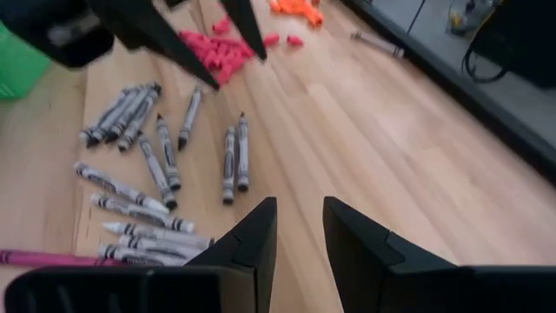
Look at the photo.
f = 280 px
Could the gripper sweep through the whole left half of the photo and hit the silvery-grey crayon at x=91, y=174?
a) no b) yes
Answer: b
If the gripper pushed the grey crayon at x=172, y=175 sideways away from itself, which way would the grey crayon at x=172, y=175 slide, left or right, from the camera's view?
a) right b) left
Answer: b
